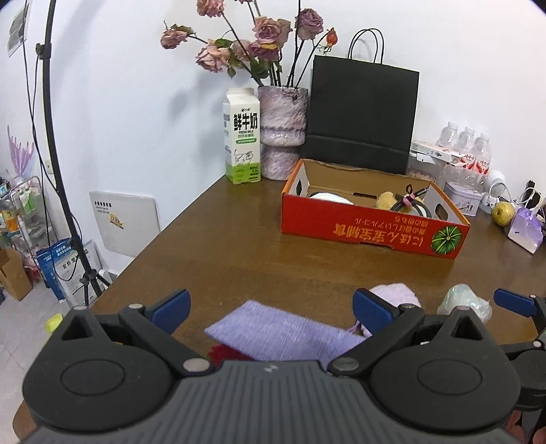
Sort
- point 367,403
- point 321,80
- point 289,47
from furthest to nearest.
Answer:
1. point 289,47
2. point 321,80
3. point 367,403

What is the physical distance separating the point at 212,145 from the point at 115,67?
0.522 m

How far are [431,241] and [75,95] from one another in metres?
1.318

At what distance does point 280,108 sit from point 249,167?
0.162 meters

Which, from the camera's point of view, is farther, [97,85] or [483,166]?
[97,85]

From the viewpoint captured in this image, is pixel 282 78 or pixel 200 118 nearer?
pixel 282 78

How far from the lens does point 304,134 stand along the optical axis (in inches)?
23.43

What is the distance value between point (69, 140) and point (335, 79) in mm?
1160

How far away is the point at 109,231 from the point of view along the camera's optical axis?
1045mm

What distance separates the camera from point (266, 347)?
19.5 cm

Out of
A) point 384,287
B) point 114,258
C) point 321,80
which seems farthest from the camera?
point 114,258

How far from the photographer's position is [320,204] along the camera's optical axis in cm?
37.8

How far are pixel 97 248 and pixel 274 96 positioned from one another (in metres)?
1.217

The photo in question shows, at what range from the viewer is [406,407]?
3.9 cm

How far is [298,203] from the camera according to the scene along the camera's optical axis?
15.24 inches

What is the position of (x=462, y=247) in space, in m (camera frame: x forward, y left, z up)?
(0.401, -0.377, -0.040)

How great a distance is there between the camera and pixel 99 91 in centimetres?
72.1

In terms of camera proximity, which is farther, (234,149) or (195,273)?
(234,149)

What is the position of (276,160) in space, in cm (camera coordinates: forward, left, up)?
(62.0, -1.2, 16.5)

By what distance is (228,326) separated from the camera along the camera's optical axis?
0.208m

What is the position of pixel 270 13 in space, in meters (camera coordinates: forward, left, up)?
(0.518, 0.004, 0.586)

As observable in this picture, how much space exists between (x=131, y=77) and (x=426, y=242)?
3.213 feet

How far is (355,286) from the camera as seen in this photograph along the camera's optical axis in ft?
1.039
